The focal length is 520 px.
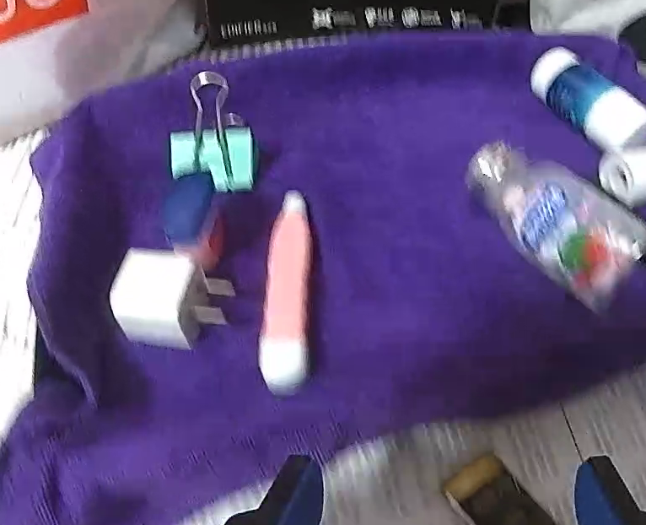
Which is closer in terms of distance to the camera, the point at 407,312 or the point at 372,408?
the point at 372,408

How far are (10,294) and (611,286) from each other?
0.275 m

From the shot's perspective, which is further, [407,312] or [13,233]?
[13,233]

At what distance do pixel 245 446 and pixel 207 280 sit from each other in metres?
0.076

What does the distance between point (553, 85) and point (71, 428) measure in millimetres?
289

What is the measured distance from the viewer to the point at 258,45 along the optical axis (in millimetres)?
355

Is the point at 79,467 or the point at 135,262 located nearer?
the point at 79,467

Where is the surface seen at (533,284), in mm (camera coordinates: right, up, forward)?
(87, -8, 202)

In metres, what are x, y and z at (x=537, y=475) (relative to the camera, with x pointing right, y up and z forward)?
(0.073, -0.074, 0.157)

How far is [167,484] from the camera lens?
0.143 m

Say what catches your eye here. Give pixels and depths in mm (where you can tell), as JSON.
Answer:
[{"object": "blue-lidded tin", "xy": [192, 221], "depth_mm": 193}, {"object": "clear candy bottle", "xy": [559, 230]}, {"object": "green binder clip", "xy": [215, 151], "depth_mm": 243}, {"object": "white cap", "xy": [643, 175], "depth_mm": 215}, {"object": "white plug", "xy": [158, 297], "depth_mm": 180}, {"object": "purple towel", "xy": [390, 356]}]

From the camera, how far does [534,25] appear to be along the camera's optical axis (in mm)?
359

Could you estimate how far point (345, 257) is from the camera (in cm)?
21.6

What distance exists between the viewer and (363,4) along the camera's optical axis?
1.106ft

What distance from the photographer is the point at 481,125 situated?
10.86 inches

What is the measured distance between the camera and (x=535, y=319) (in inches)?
7.53

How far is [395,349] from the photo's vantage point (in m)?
0.187

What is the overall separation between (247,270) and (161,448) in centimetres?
9.3
